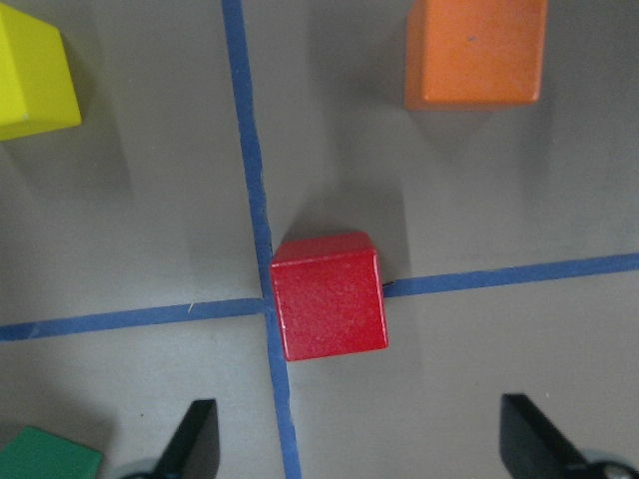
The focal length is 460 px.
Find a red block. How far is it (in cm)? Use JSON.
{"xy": [326, 283], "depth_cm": 20.7}
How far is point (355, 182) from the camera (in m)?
0.247
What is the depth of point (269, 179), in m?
0.247
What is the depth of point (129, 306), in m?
0.260
